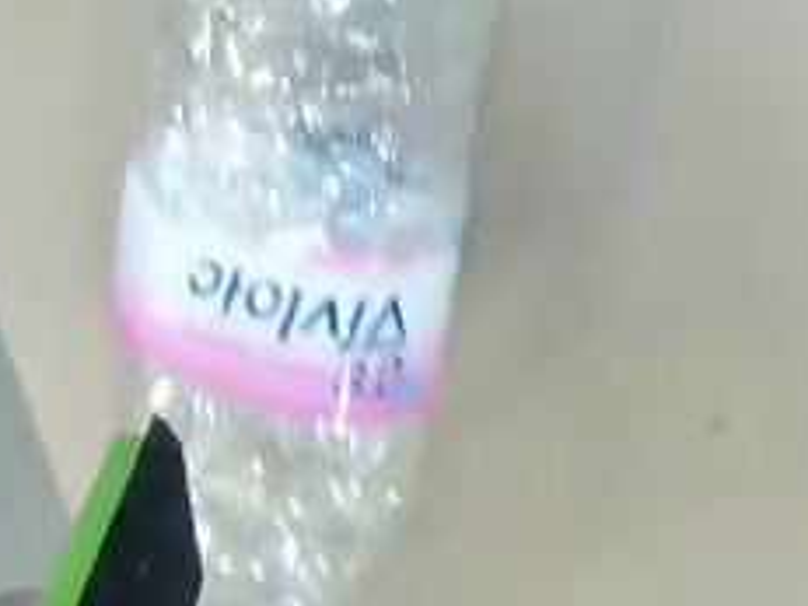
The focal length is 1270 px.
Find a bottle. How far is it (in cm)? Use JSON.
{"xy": [295, 208], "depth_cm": 19.0}
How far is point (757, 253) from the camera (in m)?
0.233
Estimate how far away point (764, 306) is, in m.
0.236
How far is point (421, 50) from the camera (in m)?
0.190
